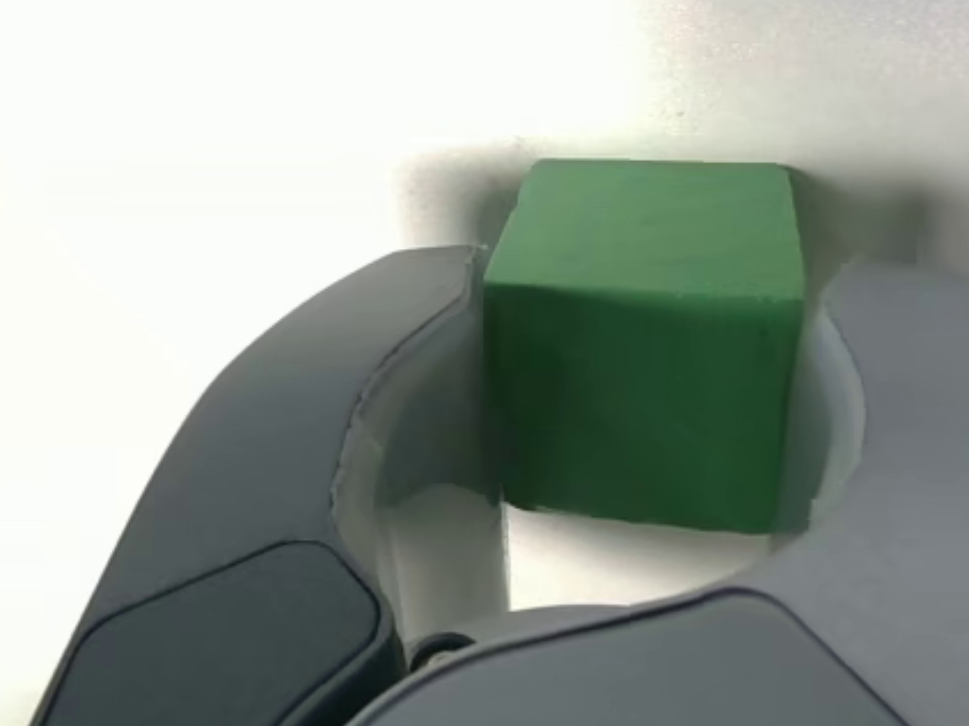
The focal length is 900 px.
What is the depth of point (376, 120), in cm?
14.4
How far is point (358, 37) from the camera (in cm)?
13.7
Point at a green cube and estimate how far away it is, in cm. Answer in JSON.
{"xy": [644, 280], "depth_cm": 10.5}
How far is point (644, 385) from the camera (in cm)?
10.9
